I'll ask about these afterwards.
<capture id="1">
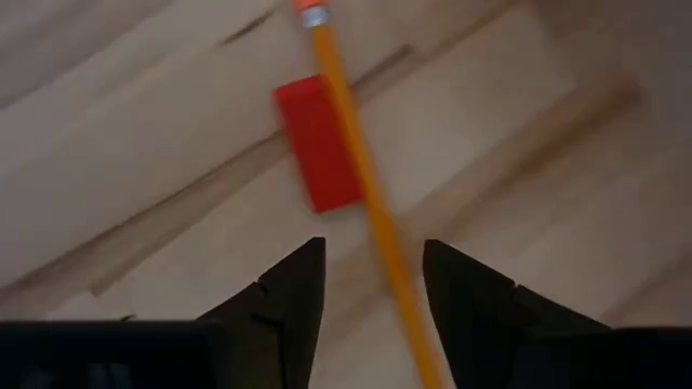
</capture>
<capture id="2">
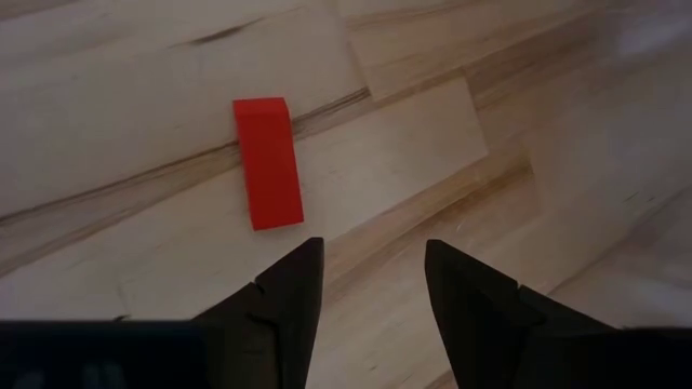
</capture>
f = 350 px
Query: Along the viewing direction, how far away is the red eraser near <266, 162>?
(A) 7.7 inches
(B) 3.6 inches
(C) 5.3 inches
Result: C
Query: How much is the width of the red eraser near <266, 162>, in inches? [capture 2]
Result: 0.8 inches
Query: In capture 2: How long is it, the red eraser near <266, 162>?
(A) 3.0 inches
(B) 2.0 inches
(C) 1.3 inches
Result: B
